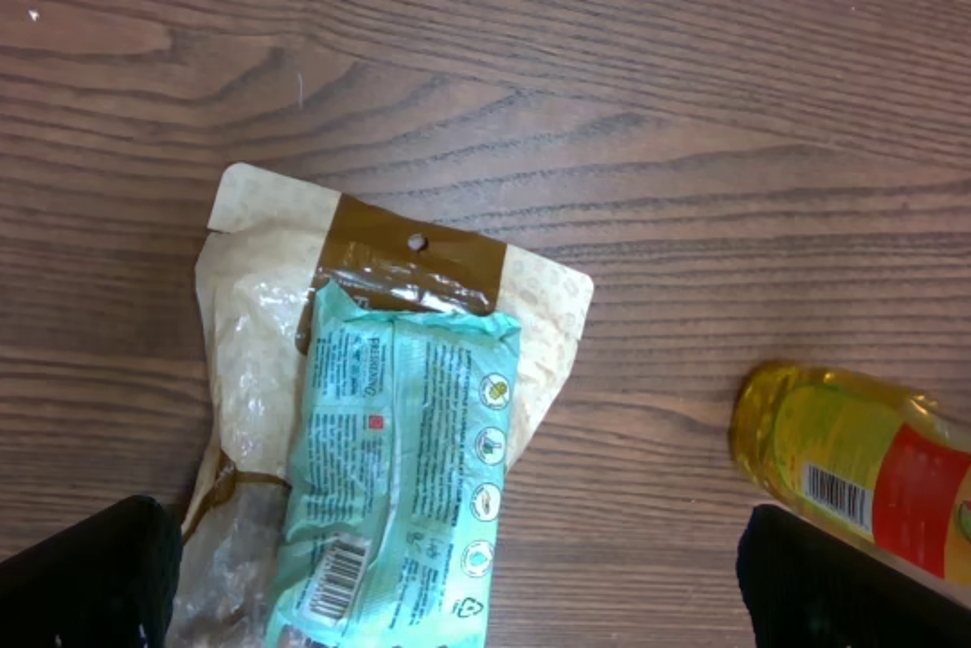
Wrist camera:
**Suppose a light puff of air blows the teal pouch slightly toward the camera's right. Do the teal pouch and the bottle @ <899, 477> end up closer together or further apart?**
Closer together.

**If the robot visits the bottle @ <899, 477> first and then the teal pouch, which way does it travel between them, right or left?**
Left.

